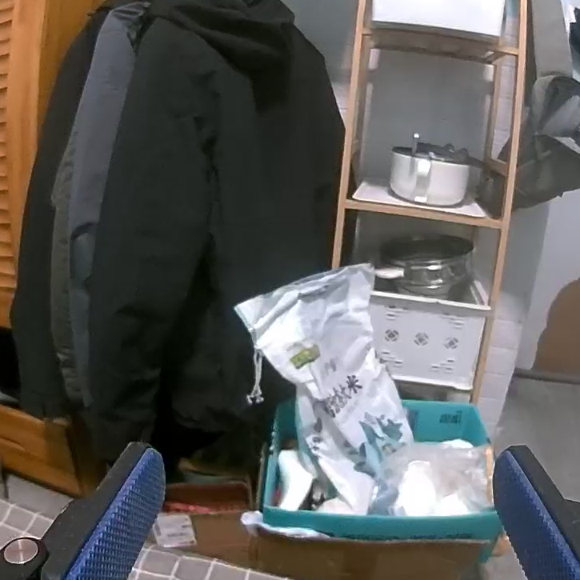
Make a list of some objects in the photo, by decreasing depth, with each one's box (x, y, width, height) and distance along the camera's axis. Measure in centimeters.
white storage bin: [370, 285, 120, 106], 86.5 cm
teal plastic crate: [259, 400, 243, 162], 85.8 cm
white cooking pot: [389, 135, 84, 72], 82.1 cm
white plastic bag: [235, 265, 178, 249], 70.3 cm

